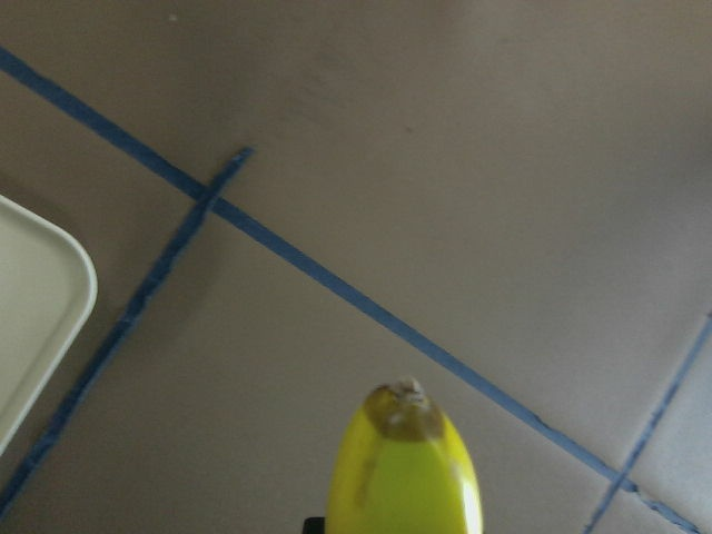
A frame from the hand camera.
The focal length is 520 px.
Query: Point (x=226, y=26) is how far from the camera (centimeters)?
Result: 29 cm
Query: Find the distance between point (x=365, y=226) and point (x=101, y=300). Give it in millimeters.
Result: 162 mm
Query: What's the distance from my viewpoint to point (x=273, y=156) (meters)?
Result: 0.31 m
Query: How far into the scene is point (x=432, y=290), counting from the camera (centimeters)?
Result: 36 cm
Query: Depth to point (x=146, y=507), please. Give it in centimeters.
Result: 32 cm
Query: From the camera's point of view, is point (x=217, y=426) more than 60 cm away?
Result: No
